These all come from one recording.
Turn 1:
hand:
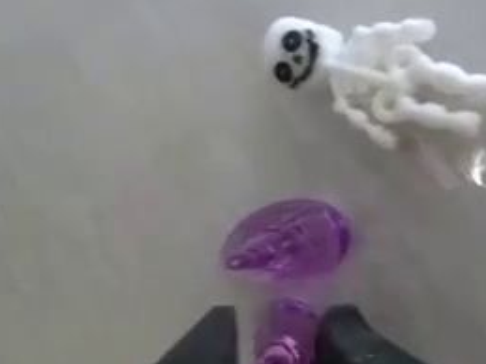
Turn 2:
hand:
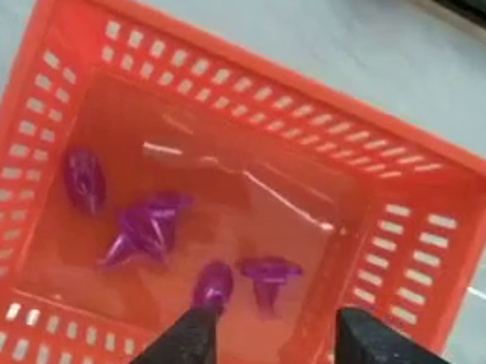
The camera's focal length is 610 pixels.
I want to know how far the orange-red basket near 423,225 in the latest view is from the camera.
0.220 m
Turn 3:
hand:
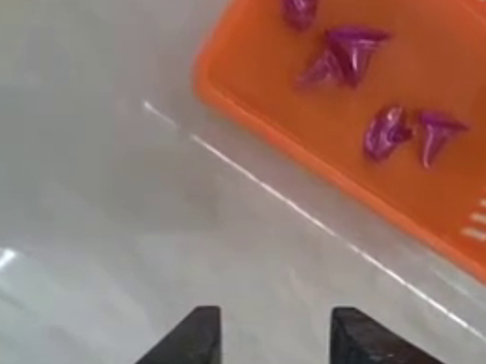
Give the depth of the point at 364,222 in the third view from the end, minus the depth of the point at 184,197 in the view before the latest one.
-0.127 m
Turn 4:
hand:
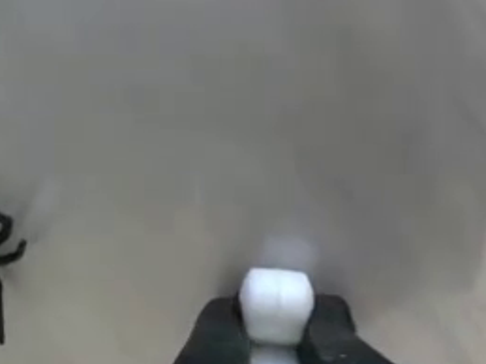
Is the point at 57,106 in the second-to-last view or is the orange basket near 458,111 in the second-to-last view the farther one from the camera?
the orange basket near 458,111 in the second-to-last view
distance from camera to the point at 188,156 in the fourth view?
0.091 m
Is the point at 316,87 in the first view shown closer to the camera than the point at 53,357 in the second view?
yes
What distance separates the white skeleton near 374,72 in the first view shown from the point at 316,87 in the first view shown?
0.009 m
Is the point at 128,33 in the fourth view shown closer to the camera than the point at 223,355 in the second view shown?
yes
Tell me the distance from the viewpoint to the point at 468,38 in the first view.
0.092 m
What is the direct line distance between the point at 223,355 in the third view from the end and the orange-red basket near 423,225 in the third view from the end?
0.090 m
